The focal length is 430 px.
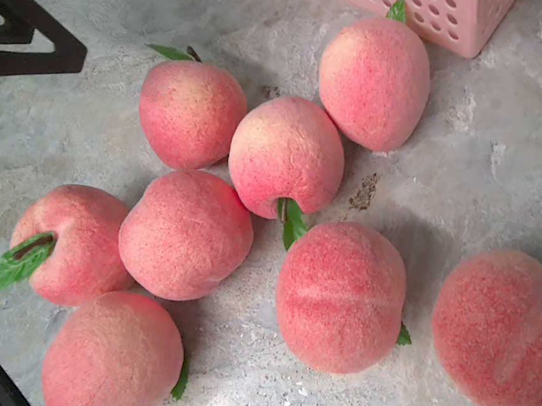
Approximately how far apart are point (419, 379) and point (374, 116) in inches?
5.95

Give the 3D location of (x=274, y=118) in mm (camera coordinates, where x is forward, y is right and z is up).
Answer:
(261, 4, 48)

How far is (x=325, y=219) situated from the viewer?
29.8cm

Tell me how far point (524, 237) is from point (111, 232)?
0.267 m

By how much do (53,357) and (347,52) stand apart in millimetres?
235

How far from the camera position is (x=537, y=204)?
24.2cm

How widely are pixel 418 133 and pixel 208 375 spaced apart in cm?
21.2

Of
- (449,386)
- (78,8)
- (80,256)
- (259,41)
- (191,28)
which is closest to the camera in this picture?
(449,386)

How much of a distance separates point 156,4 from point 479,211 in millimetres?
357

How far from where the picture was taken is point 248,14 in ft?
1.283

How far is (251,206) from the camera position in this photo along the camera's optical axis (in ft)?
0.929

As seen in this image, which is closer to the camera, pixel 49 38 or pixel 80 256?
pixel 49 38

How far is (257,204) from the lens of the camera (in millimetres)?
278

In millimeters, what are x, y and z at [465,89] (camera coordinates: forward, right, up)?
(283, 138, 75)

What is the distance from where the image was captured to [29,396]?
355 mm

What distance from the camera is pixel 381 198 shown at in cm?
28.6

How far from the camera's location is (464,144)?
0.272m

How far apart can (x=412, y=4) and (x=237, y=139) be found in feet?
0.486

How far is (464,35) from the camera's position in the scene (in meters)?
0.266

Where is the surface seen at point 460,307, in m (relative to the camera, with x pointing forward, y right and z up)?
(0.185, 0.089, -0.045)

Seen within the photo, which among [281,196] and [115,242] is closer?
[281,196]

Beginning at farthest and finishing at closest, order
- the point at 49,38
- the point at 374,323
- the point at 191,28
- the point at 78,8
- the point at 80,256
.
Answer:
1. the point at 78,8
2. the point at 191,28
3. the point at 80,256
4. the point at 49,38
5. the point at 374,323

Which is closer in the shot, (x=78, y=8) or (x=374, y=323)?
(x=374, y=323)
